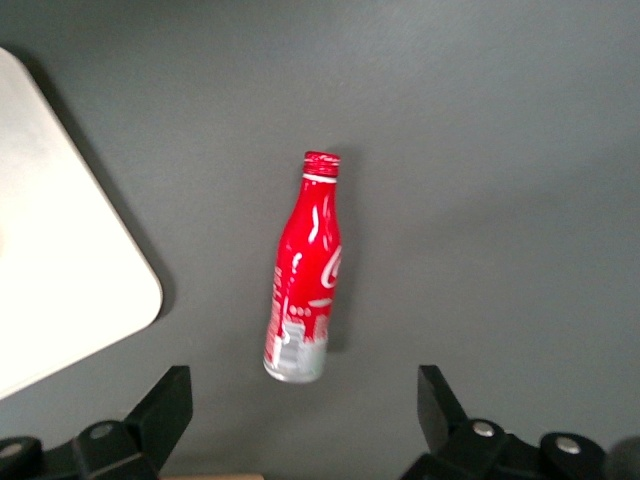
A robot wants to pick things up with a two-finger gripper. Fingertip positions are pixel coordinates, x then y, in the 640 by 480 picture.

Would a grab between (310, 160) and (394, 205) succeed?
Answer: No

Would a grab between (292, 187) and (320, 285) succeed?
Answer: No

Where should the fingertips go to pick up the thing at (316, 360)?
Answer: [[264, 259], [349, 271]]

